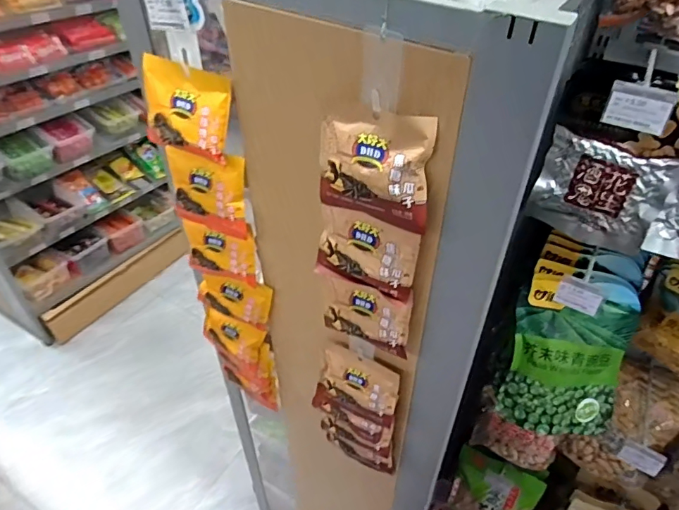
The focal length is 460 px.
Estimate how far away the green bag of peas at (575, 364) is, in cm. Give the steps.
Edge pixels: (605, 299), (571, 435)
Physical size ≈ 21.0 cm
Size in pixels = √((605 - 571)² + (435 - 299)²) = 140 px
Distance = focal length × physical size / size in pixels = 460 × 21.0 / 140 = 69.0 cm
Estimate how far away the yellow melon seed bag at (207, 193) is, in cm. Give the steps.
Edge pixels: (171, 187), (246, 187)
Physical size ≈ 9.0 cm
Size in pixels = 246 - 171 = 75 px
Distance = focal length × physical size / size in pixels = 460 × 9.0 / 75 = 55.2 cm
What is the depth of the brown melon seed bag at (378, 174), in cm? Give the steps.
Edge pixels: (411, 115), (411, 232)
Physical size ≈ 10.6 cm
Size in pixels = 232 - 115 = 117 px
Distance = focal length × physical size / size in pixels = 460 × 10.6 / 117 = 41.7 cm
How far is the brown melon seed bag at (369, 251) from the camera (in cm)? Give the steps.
Edge pixels: (321, 232), (416, 269)
Physical size ≈ 10.6 cm
Size in pixels = √((416 - 321)² + (269 - 232)²) = 102 px
Distance = focal length × physical size / size in pixels = 460 × 10.6 / 102 = 47.8 cm
